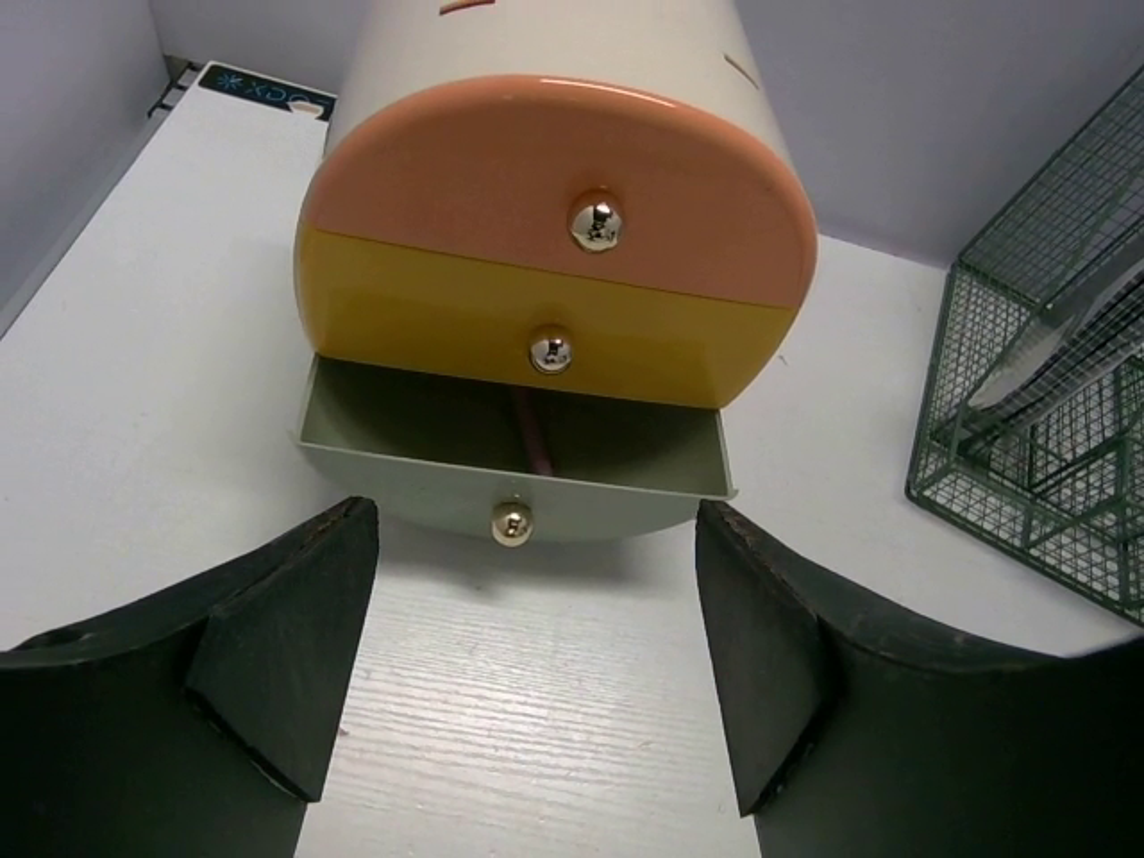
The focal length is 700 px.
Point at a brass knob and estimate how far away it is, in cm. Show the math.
Location: (510, 517)
Edge pixels: (513, 503), (513, 547)
Apparent span = 547 - 503 = 44 px
Actual span ~ 2.3 cm
Depth = focal length * actual span / apparent span = 700 * 2.3 / 44 = 36.6 cm
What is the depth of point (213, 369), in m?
0.432
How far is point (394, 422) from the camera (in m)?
0.353
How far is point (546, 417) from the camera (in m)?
0.391
